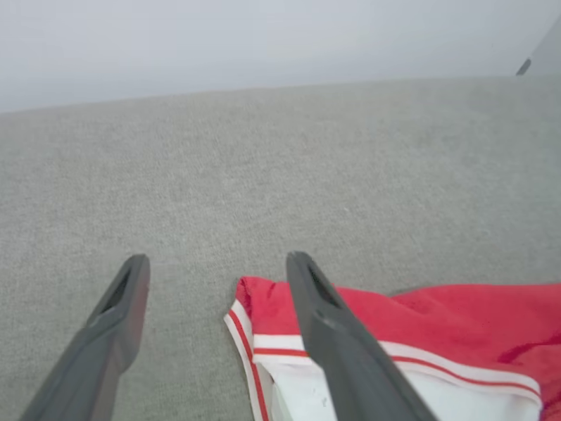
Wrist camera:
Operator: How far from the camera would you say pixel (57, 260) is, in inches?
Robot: 8.7 in
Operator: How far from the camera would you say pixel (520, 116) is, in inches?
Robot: 15.1 in
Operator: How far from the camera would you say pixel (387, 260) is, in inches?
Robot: 10.3 in
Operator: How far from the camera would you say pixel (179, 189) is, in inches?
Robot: 10.6 in
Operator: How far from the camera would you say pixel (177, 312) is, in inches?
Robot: 8.5 in
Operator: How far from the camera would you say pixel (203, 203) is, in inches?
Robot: 10.5 in
